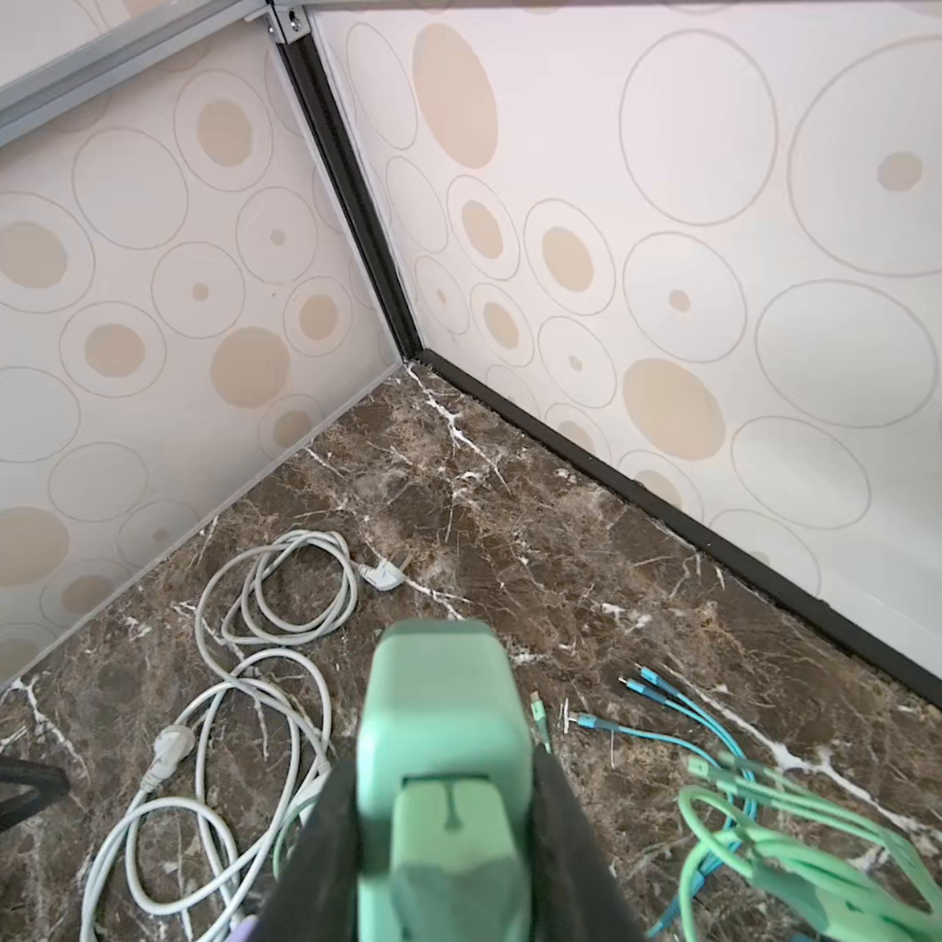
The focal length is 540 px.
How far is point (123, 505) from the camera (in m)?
0.69
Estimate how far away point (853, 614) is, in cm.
45.6
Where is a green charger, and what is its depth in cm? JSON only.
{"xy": [443, 746], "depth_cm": 7.8}
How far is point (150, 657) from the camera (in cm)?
60.8
